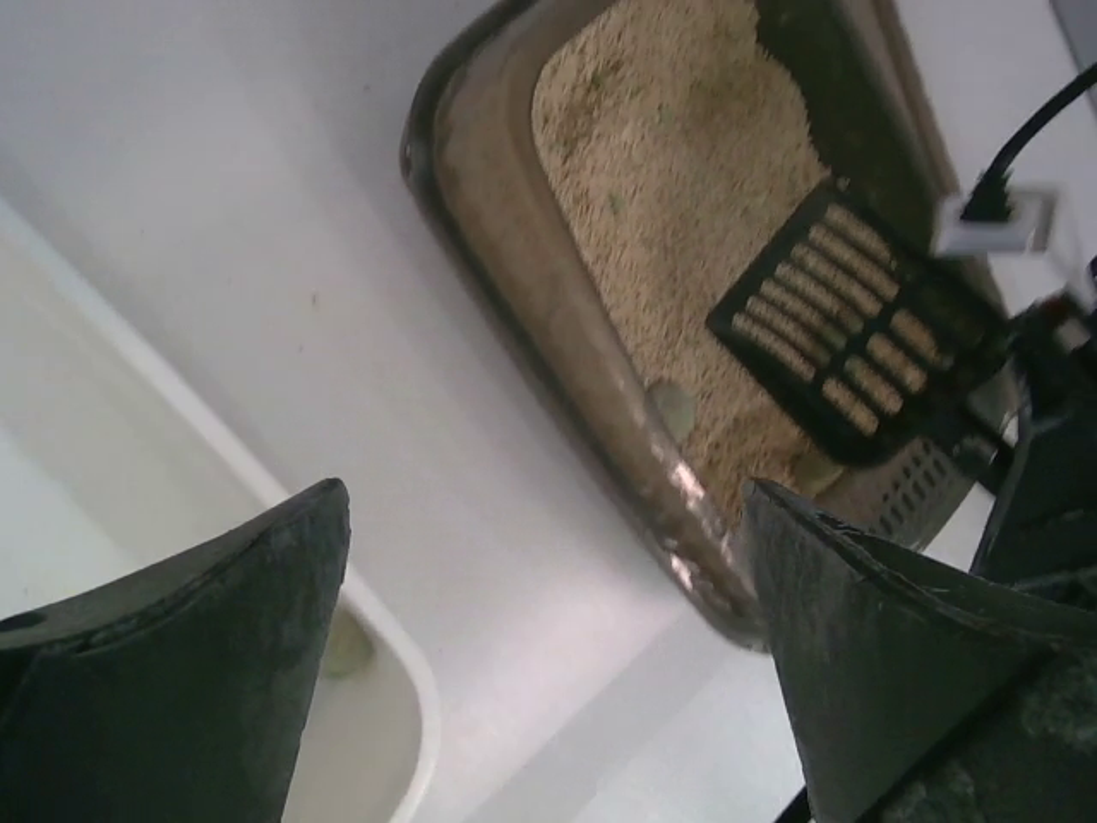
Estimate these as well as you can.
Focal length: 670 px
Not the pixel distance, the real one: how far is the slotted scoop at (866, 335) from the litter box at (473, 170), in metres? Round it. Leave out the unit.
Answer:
0.19
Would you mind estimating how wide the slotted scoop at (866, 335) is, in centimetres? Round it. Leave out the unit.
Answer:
11
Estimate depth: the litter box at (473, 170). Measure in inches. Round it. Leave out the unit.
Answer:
10
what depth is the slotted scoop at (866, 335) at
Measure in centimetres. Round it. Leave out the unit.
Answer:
31
